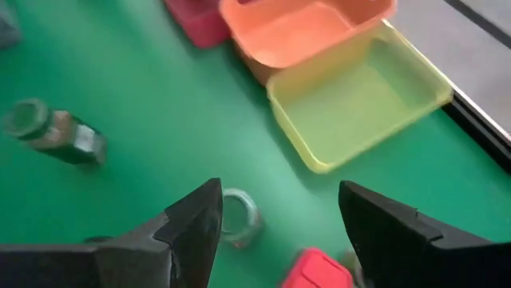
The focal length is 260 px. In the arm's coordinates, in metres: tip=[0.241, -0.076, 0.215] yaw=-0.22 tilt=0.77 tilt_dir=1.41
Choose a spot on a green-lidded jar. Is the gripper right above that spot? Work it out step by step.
Green-lidded jar: at (52, 131)
Going straight down, the gripper lands at: (278, 235)
Error right in the picture ≈ -0.238 m
Error up in the picture ≈ 0.097 m
Picture right, in the arm's axes = (cos(yaw), sin(yaw)) = (cos(-0.22), sin(-0.22)) = (0.976, -0.218)
Picture up, in the arm's axes = (-sin(yaw), cos(yaw)) = (0.218, 0.976)
Move = error right × picture right + error up × picture up = -0.238 × (0.976, -0.218) + 0.097 × (0.218, 0.976) = (-0.211, 0.147) m
Goal = tip + move = (0.241, -0.076) + (-0.211, 0.147) = (0.030, 0.071) m
Length of the move = √((-0.211)² + 0.147²) = 0.257 m
Lined up (within 0.02 m)? 0.257 ≥ 0.02, so no
